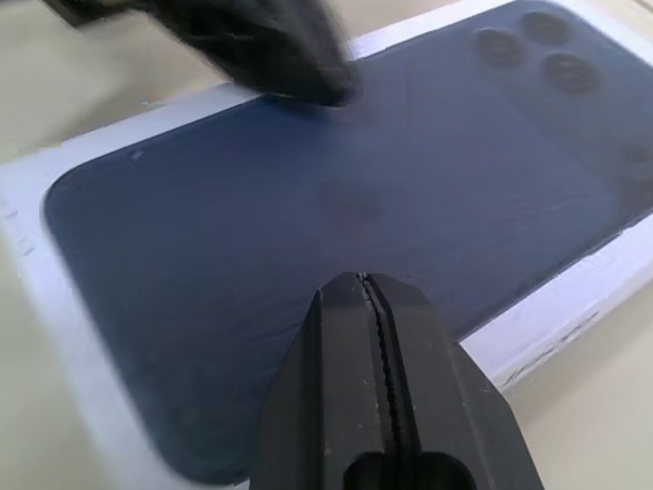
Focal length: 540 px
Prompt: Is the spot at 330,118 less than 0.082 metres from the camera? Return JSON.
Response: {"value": false}

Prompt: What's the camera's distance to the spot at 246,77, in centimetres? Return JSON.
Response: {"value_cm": 12.8}

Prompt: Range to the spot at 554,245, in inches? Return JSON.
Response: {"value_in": 4.5}

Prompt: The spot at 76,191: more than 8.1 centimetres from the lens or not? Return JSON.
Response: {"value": true}

